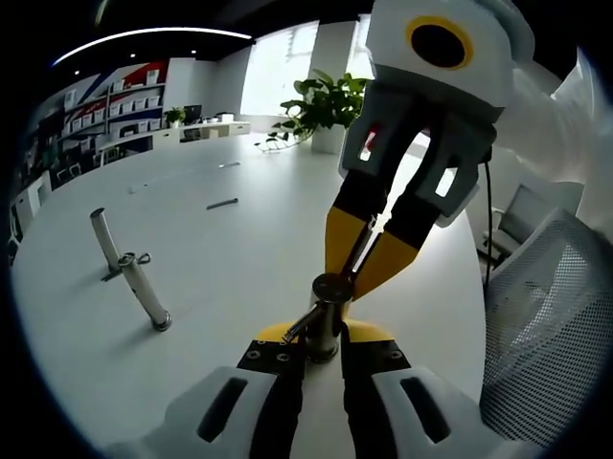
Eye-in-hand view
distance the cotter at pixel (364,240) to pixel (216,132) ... 3702 millimetres
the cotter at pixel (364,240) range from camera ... 105 millimetres
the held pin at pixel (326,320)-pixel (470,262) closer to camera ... The held pin at pixel (326,320)
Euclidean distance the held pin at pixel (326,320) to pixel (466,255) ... 294 millimetres
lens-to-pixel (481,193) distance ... 1654 millimetres
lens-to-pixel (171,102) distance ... 3106 millimetres
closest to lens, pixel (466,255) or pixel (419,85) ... Pixel (419,85)
